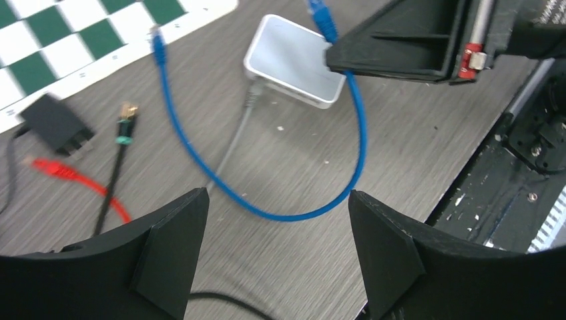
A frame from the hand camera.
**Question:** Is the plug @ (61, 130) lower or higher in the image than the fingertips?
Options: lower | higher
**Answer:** higher

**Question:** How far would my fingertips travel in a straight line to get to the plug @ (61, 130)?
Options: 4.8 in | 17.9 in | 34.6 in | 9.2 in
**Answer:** 9.2 in

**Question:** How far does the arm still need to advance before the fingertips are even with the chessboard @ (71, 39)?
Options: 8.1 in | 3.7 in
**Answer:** 8.1 in

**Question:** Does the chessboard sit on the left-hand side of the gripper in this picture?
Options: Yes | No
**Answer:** Yes

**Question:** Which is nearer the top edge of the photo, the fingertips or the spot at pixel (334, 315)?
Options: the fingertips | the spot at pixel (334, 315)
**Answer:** the fingertips

